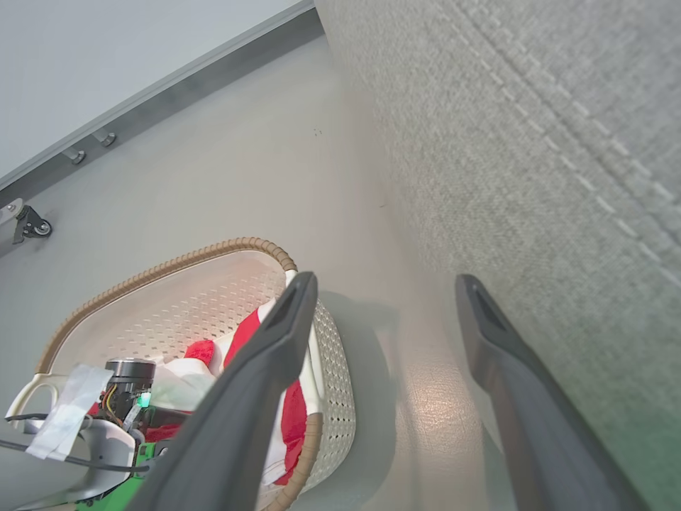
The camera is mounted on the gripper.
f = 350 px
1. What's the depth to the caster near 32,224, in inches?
~29.1 inches
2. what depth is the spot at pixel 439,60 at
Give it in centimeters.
~10.9 centimeters
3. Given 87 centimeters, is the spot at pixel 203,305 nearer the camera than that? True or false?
True
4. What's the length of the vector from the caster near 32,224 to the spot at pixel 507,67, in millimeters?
~934 millimeters
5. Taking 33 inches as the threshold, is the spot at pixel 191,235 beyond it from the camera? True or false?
False
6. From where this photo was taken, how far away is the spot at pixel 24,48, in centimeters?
~60.9 centimeters
